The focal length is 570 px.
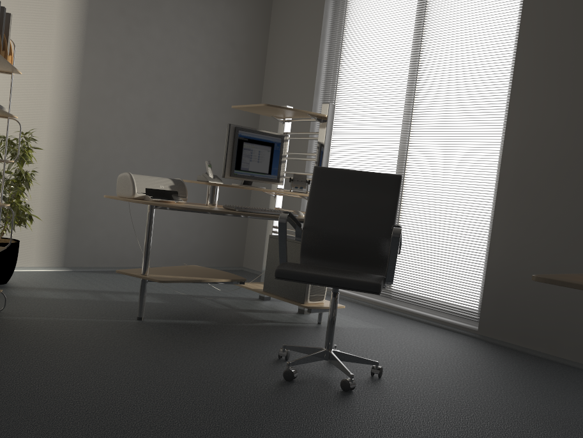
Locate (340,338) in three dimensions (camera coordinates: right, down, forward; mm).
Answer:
(309, 761, 3601)

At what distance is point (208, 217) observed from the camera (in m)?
5.79

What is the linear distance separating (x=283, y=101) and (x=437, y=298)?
8.54 feet

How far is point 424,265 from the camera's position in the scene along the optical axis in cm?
468

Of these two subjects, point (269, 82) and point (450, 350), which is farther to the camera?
point (269, 82)

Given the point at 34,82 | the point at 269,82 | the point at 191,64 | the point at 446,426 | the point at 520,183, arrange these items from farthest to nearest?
the point at 269,82
the point at 191,64
the point at 34,82
the point at 520,183
the point at 446,426

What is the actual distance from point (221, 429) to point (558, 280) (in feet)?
4.12

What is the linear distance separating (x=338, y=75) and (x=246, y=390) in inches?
149

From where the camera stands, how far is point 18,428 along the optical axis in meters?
1.86

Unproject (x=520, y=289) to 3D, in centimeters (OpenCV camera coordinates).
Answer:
(157, 49, 389)

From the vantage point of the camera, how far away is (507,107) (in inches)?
166

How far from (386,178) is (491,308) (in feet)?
5.22

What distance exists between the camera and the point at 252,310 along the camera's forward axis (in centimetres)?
413

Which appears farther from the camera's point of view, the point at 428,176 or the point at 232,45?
the point at 232,45

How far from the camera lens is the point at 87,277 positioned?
4662mm

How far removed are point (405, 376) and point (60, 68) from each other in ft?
12.0

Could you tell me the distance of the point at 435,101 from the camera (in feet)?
14.9

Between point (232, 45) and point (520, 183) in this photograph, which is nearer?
point (520, 183)

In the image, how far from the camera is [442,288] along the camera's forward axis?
4412 mm

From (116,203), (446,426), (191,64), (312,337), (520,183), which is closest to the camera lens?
(446,426)

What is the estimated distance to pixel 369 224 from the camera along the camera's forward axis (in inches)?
117

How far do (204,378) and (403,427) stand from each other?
2.95ft

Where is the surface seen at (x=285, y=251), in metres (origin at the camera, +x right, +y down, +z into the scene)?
(-0.03, 0.16, 2.77)
